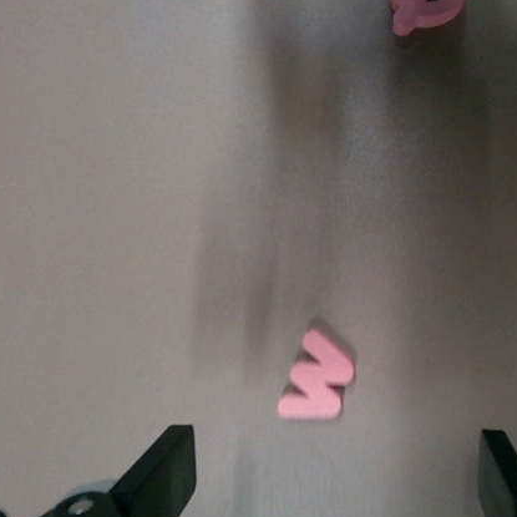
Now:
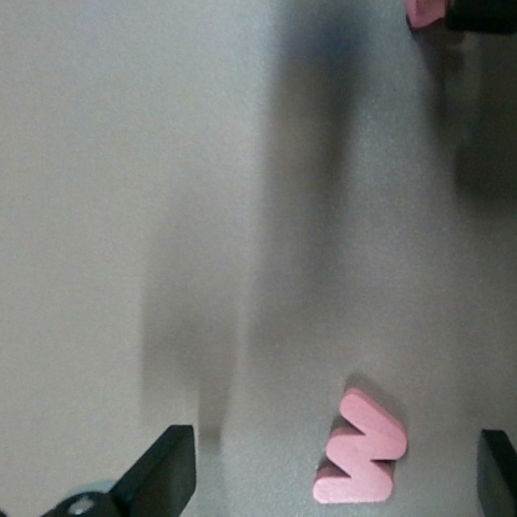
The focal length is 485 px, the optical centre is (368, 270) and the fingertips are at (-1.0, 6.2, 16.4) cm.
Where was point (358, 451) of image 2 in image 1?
[315, 377]
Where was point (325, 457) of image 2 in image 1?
[289, 381]
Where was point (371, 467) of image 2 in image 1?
[325, 391]
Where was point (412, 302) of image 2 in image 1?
[364, 262]
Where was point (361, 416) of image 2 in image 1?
[319, 350]
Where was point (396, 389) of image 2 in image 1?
[348, 331]
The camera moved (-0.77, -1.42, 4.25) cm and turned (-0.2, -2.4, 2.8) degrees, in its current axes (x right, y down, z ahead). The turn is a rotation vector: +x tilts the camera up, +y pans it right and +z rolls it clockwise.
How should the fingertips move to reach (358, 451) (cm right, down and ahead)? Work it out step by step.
In image 1: (315, 377)
Lens distortion: small
Without the rotation = (315, 377) rotated by (0.2, 2.4, -2.8) degrees = (341, 377)
Disparity in y = 377 − 451 = -74 px
Pixels from centre = 377 − 270 = 107 px
Depth = (focal length × move down − pixels from centre × move ahead) ÷ disparity = (485 × (-1.42) − 107 × 4.25) ÷ (-74) = (-688.7 − 454.75) ÷ (-74) = -1143.45 ÷ (-74) = 15.5 cm
Right of the camera = (x − centre x) × depth ÷ focal length = (358 − 368) × 15.5 ÷ 485 = -0.3 cm
Down from the camera = (y − centre y) × depth ÷ focal length = (451 − 270) × 15.5 ÷ 485 = 5.8 cm
Offset = (right, down, depth) − fingertips = (-0.3, 5.8, 15.5) − (-1.0, 6.2, 16.4) = (0.7, -0.4, -0.9) cm
Would closing now pinch that exact spot? yes
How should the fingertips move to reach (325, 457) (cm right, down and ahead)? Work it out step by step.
In image 1: (289, 381)
Lens distortion: small
Without the rotation = (289, 381) rotated by (0.2, 2.4, -2.8) degrees = (315, 382)
Disparity in y = 382 − 457 = -75 px
Pixels from centre = 382 − 270 = 112 px
Depth = (focal length × move down − pixels from centre × move ahead) ÷ disparity = (485 × (-1.42) − 112 × 4.25) ÷ (-75) = (-688.7 − 476) ÷ (-75) = -1164.7 ÷ (-75) = 15.5 cm
Right of the camera = (x − centre x) × depth ÷ focal length = (325 − 368) × 15.5 ÷ 485 = -1.4 cm
Down from the camera = (y − centre y) × depth ÷ focal length = (457 − 270) × 15.5 ÷ 485 = 6.0 cm
Offset = (right, down, depth) − fingertips = (-1.4, 6.0, 15.5) − (-1.0, 6.2, 16.4) = (-0.4, -0.2, -0.9) cm
Would closing now pinch that exact spot? yes
